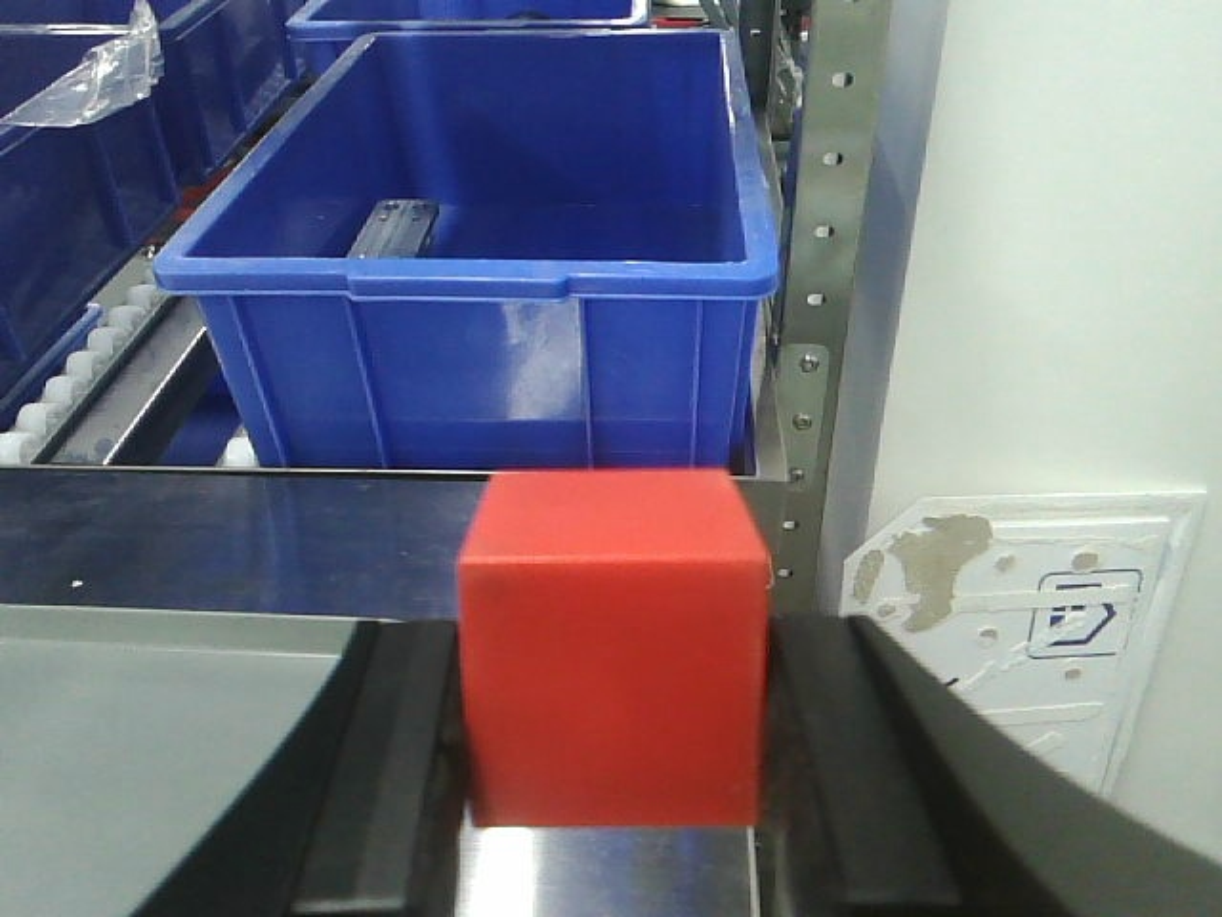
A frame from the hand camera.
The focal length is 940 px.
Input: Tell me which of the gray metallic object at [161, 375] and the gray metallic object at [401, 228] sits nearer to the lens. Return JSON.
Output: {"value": "gray metallic object at [161, 375]"}
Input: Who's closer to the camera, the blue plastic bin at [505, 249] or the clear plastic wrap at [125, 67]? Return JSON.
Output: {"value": "clear plastic wrap"}
